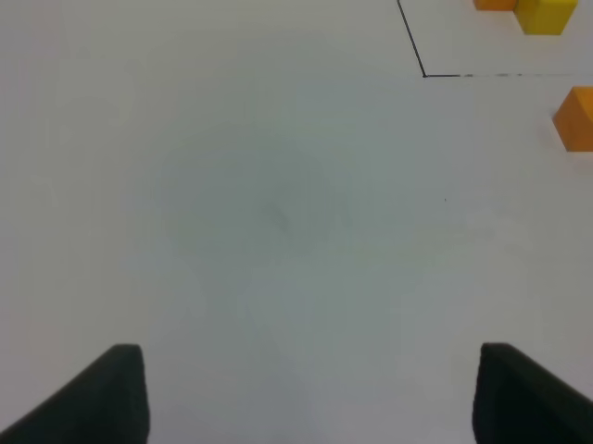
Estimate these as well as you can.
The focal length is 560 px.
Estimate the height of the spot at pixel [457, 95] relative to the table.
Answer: ~0.0 cm
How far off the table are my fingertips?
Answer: ~21.5 cm
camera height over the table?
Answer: ~33.3 cm
